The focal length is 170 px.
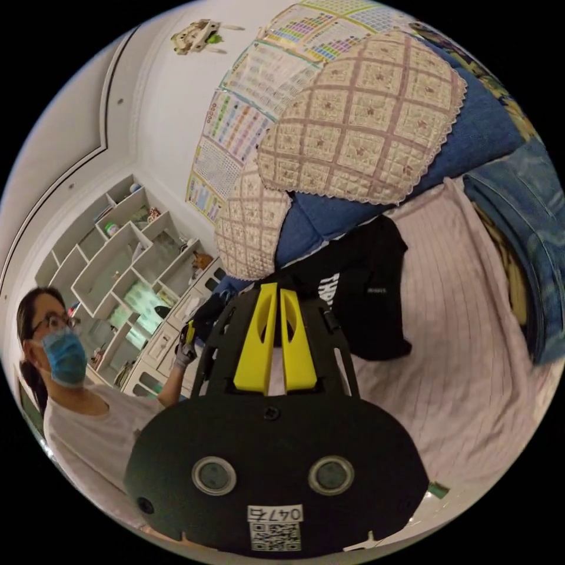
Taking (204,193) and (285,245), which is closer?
(285,245)

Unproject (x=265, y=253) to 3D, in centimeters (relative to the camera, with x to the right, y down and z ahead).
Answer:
(-9.6, -21.3, 106.1)

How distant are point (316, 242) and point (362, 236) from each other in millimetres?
356

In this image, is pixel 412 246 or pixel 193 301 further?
pixel 193 301

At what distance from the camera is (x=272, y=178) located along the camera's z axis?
796 millimetres

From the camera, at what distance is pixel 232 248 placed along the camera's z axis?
4.480 ft

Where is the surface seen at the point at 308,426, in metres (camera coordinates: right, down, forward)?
(0.009, 0.043, 0.041)

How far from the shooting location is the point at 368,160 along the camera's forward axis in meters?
0.42

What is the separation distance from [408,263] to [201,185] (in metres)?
2.09

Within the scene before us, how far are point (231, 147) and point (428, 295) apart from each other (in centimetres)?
169.1

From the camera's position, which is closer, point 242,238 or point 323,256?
point 323,256

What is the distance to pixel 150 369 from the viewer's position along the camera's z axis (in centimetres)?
147.2

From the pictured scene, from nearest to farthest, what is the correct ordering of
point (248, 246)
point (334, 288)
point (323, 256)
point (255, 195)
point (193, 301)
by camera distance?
point (334, 288) < point (323, 256) < point (255, 195) < point (248, 246) < point (193, 301)

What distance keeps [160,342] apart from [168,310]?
1.411 ft

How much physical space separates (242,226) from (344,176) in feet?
2.60

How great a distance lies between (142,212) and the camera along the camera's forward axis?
81.51 inches

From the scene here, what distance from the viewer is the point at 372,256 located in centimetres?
43.1

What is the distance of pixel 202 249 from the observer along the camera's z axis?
2.29 meters

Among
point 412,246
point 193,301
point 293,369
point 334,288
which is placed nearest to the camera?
point 293,369

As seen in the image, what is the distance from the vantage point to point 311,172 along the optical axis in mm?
611

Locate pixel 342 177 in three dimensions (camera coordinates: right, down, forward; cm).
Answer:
(23.2, -41.2, 52.3)

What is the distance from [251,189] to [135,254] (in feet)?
6.50

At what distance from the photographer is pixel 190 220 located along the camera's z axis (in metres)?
2.04
